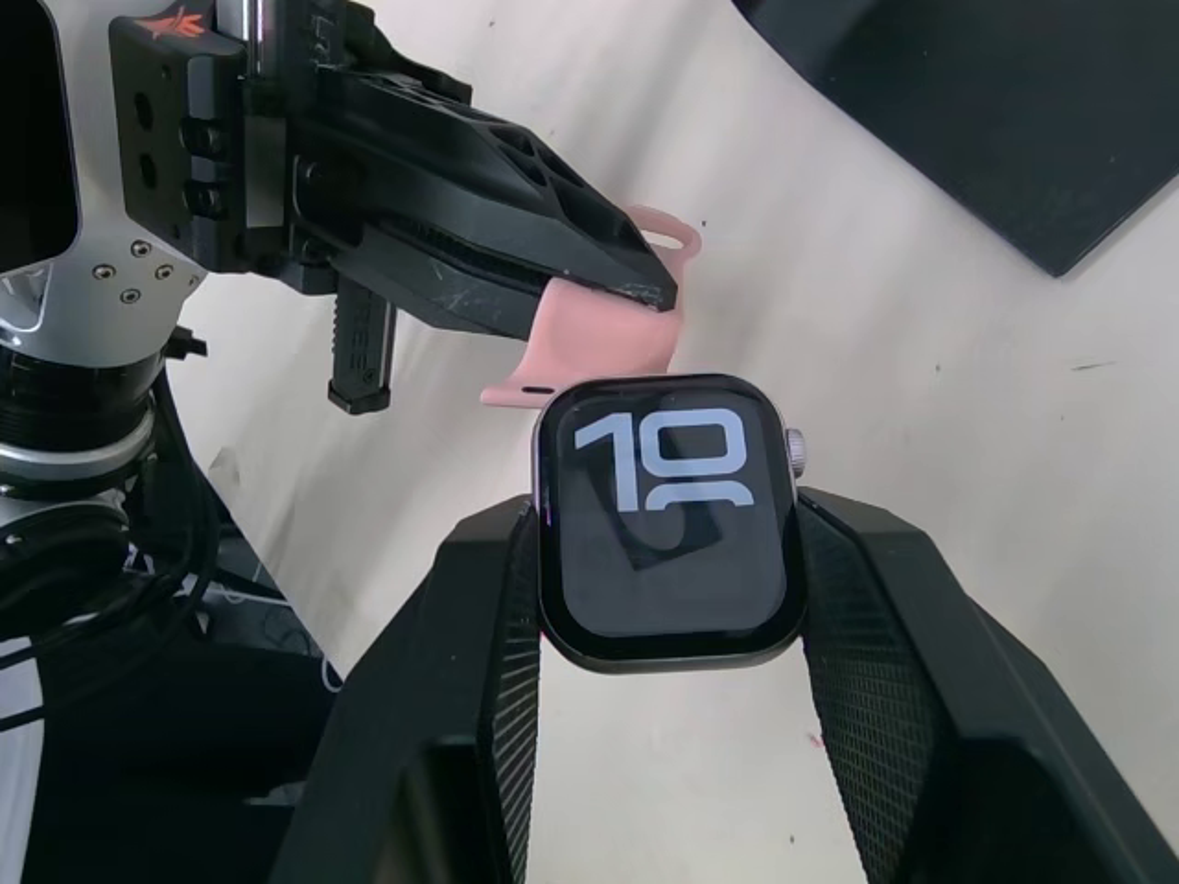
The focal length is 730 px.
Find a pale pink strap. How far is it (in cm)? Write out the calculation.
Pixel: (592, 332)
Opposite edges: (546, 290), (668, 364)
Apparent span = sqrt((668 - 546)^2 + (364 - 290)^2) = 143 px
Physical span ≈ 2.1 cm
Distance from the camera = focal length * physical span / apparent span = 730 * 2.1 / 143 = 10.7 cm
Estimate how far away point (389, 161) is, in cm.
11.4
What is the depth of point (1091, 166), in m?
0.161
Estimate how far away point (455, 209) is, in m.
0.108
